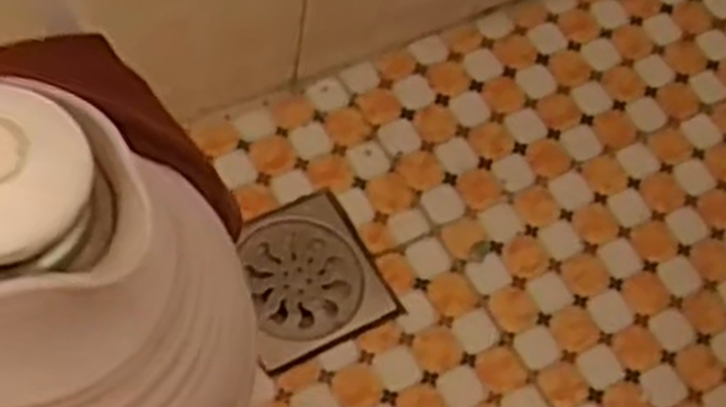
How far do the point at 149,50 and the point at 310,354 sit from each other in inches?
8.35

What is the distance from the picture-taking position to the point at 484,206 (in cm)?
72.8

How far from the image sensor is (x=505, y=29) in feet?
2.639

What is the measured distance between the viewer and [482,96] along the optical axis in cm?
77.0

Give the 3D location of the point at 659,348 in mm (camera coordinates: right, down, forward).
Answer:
(193, 95, 689)

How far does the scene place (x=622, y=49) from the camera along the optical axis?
31.64 inches

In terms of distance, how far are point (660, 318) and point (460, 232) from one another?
14.3cm

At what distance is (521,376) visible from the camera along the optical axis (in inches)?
26.24

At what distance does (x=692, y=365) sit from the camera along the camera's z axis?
0.685m

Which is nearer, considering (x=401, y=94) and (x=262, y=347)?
(x=262, y=347)

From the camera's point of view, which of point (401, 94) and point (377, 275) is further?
point (401, 94)

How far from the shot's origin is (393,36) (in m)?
0.776

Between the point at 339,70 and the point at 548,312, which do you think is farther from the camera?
the point at 339,70

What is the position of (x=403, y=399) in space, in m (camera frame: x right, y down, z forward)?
(0.025, 0.123, 0.649)

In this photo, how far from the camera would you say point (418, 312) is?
2.233 ft

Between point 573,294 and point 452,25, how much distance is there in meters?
0.226

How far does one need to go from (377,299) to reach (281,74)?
17.6 cm

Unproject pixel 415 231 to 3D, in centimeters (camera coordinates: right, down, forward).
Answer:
(3.5, 1.9, 71.1)

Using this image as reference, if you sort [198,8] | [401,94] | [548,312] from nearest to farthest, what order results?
[198,8] → [548,312] → [401,94]

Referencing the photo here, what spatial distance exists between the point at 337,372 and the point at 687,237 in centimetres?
26.6

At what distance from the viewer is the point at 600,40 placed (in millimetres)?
808

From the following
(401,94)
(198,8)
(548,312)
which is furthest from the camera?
(401,94)

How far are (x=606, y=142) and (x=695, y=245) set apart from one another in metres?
0.096
